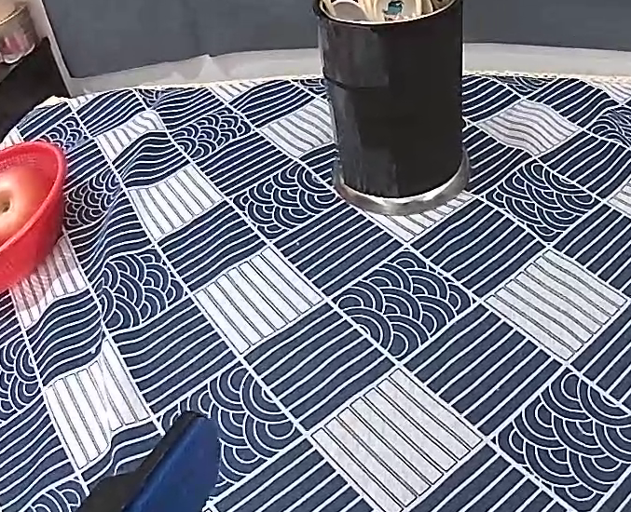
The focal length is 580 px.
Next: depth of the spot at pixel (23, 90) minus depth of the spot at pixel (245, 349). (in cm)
31.0
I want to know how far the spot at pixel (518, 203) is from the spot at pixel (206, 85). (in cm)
39.8
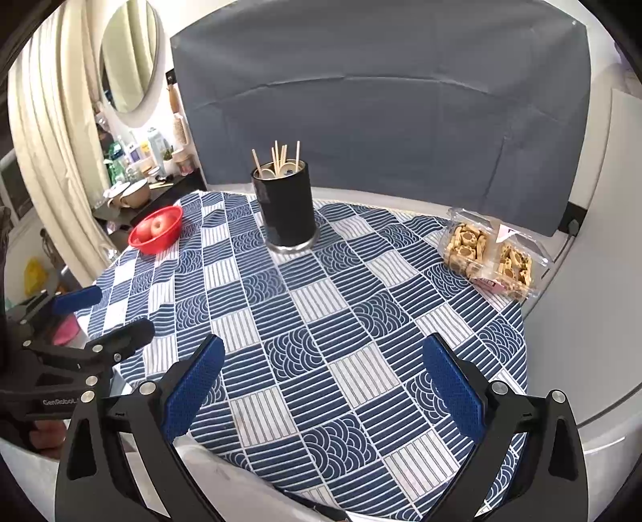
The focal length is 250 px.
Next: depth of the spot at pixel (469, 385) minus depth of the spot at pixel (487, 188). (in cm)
-40.3
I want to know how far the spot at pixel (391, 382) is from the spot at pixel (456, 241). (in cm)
29.0
